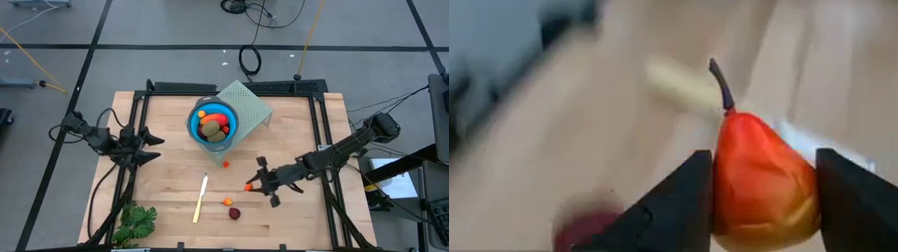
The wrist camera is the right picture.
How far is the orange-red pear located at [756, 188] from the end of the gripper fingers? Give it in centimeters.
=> 1.3
